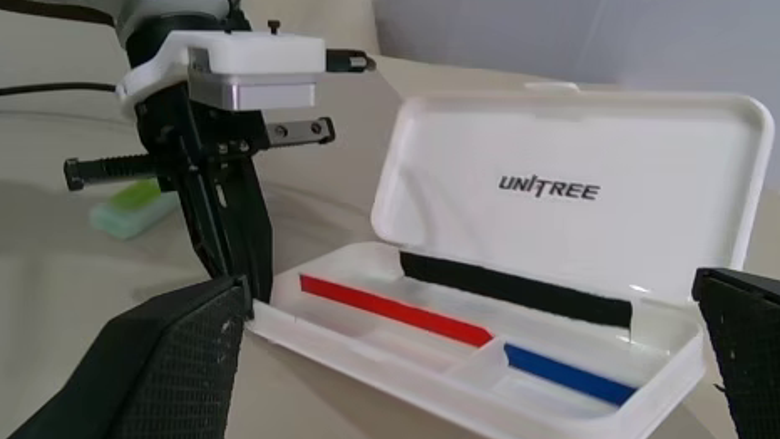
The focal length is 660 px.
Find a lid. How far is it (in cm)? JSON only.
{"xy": [605, 193], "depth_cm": 32.4}
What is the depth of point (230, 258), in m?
0.30
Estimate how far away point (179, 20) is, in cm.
30.7
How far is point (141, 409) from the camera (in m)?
0.07
